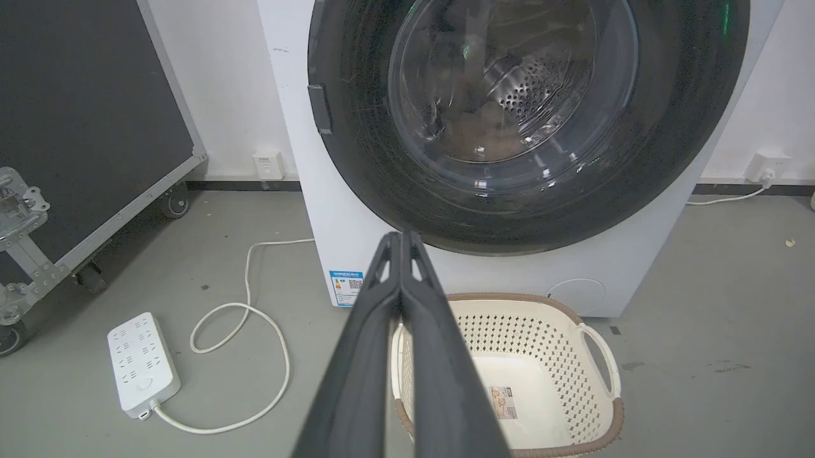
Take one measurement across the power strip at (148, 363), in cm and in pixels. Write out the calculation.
Real size: about 10.5 cm
Opposite edges: (115, 377), (169, 356)
Size in the image = sqrt((169 - 115)^2 + (377 - 356)^2) = 58 px
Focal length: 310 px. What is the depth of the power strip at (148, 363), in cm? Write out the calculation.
Distance = focal length * real size / size in the image = 310 * 10.5 / 58 = 56.1 cm
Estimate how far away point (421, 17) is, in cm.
37.6
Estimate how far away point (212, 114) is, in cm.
105.0
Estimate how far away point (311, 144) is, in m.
0.462
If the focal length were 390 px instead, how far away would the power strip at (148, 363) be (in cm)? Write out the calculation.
Distance = focal length * real size / size in the image = 390 * 10.5 / 58 = 70.6 cm
